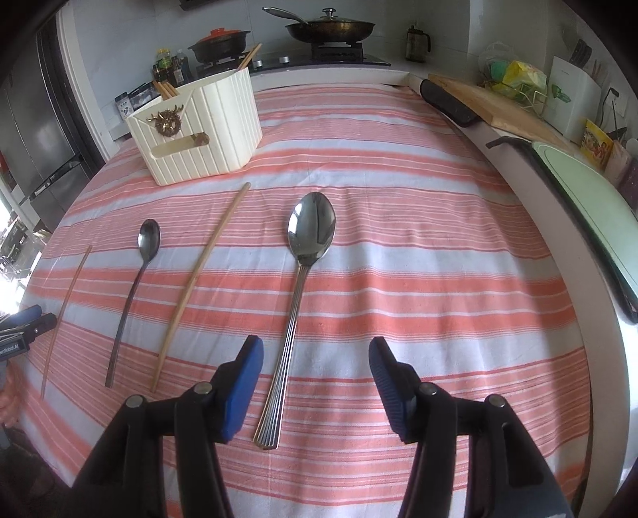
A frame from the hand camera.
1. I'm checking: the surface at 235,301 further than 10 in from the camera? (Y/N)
N
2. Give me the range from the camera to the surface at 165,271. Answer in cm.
I'd estimate 20.7 cm.
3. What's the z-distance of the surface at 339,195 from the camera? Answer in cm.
Around 24.0 cm.
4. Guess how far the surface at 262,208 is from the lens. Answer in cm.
It's roughly 24.0 cm from the lens.
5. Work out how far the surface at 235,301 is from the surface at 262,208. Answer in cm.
It comes to 10.4 cm.
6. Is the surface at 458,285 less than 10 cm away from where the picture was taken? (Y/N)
N
